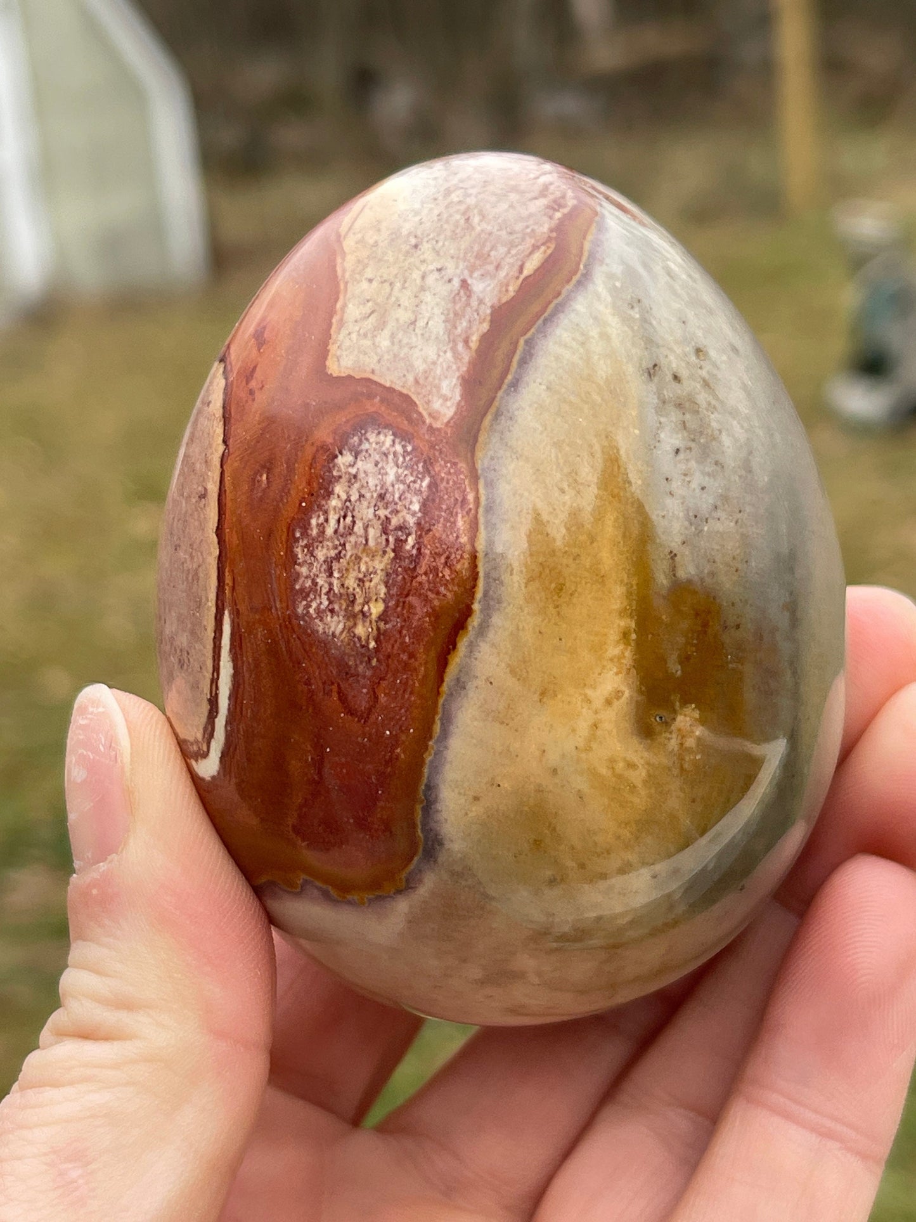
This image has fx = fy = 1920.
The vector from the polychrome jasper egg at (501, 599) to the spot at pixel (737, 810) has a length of one inch.
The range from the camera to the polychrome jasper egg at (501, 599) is six inches.
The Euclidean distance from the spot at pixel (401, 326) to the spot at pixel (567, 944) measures two inches.
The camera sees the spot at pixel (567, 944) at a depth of six inches.
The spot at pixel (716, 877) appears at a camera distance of six inches.
